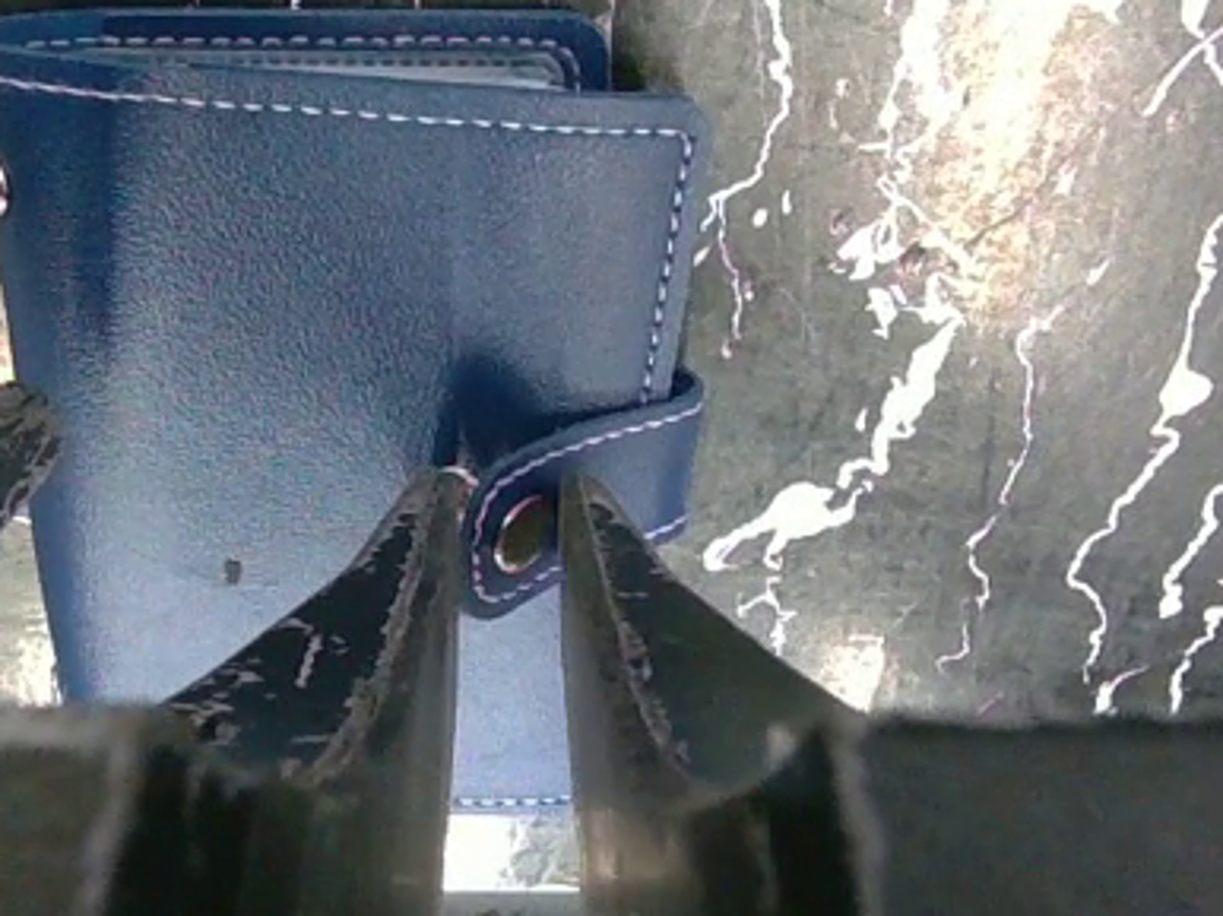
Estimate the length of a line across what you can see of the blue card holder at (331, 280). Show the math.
Real size: about 7.9 cm
Opposite edges: (16, 366), (687, 270)
Apparent size = sqrt((687 - 16)^2 + (366 - 270)^2) = 678 px
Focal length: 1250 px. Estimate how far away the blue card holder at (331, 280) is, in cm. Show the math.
Distance = focal length * real size / apparent size = 1250 * 7.9 / 678 = 14.6 cm
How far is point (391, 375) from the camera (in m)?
0.143
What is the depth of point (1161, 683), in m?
0.199
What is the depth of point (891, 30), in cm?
14.9
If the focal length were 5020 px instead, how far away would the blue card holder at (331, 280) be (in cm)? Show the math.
Distance = focal length * real size / apparent size = 5020 * 7.9 / 678 = 58.5 cm
